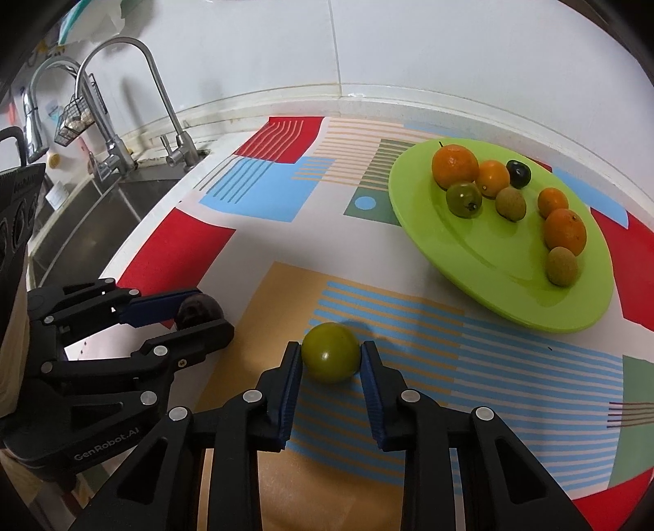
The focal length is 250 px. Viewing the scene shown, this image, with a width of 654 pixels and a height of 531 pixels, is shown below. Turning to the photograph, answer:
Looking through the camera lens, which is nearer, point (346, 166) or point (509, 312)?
point (509, 312)

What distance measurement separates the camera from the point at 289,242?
0.18 metres

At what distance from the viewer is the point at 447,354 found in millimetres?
121

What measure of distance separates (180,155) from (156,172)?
0.389ft

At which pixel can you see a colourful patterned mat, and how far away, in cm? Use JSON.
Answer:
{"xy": [262, 192], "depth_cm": 21.8}

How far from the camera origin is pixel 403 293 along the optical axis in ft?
0.47

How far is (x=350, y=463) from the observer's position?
9.7 centimetres

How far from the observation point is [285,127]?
0.28m

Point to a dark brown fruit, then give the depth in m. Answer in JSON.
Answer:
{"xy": [196, 311], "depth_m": 0.126}

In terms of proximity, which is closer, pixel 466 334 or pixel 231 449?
pixel 231 449

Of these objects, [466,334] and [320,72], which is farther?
[320,72]

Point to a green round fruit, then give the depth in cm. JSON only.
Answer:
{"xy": [331, 355], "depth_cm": 10.6}

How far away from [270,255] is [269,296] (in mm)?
34

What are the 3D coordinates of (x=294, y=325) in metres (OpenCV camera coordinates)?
(-0.021, 0.025, 0.141)

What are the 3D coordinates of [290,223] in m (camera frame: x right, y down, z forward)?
(-0.031, -0.044, 0.189)

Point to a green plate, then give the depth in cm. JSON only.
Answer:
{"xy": [482, 262], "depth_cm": 14.2}

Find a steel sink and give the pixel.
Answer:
(86, 221)

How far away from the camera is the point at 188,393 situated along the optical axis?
4.81 inches

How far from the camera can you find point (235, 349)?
0.14 metres

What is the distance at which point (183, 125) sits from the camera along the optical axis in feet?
1.15

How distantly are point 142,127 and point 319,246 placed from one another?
1.988 feet

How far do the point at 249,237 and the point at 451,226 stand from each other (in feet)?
0.49
